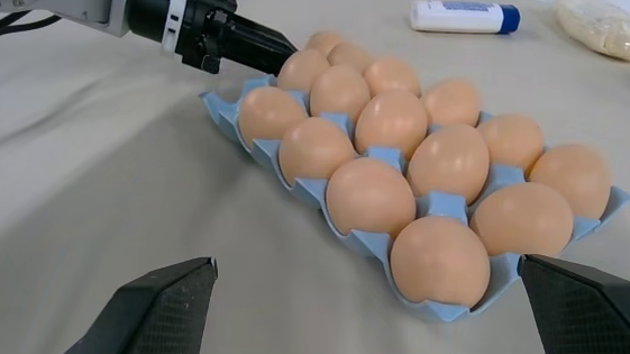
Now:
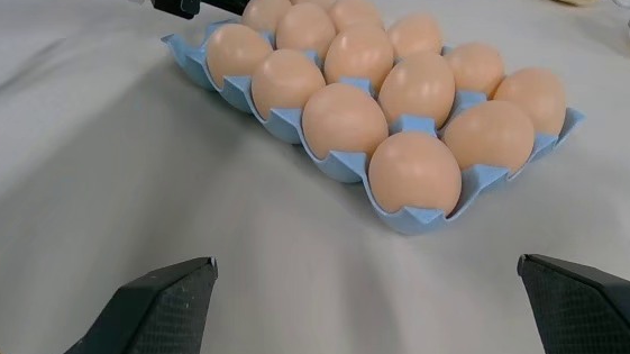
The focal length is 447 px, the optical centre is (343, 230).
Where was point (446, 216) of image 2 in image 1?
[470, 309]
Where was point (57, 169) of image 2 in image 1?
[84, 225]
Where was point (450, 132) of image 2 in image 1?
[482, 211]
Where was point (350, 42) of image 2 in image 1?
[384, 109]
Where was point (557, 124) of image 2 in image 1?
[599, 206]
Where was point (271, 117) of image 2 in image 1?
[296, 185]
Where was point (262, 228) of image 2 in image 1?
[277, 304]
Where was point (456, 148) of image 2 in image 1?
[486, 232]
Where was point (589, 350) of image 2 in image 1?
on the gripper
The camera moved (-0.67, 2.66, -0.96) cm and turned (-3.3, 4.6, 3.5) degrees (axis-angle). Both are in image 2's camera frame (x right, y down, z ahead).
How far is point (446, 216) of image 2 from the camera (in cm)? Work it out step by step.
Match in image 1: (470, 309)
Lens distortion: small
With the camera's turn undone = (470, 309) rotated by (3.3, -4.6, -3.5) degrees = (435, 275)
Disparity in y = 275 - 216 = 59 px
Pixels from centre = 275 - 230 = 45 px
Depth = (focal length * move down - pixels from centre * move ahead) / disparity = (447 * 2.66 - 45 * (-0.96)) / 59 = (1189.02 - (-43.2)) / 59 = 1232.22 / 59 = 20.9 cm
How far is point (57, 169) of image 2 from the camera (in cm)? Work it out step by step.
Match in image 1: (84, 225)
Lens distortion: small
With the camera's turn undone = (84, 225) rotated by (3.3, -4.6, -3.5) degrees = (33, 216)
Disparity in y = 216 - 169 = 47 px
Pixels from centre = 216 - 230 = -14 px
Depth = (focal length * move down - pixels from centre * move ahead) / disparity = (447 * 2.66 - (-14) * (-0.96)) / 47 = (1189.02 - 13.44) / 47 = 1175.58 / 47 = 25.0 cm
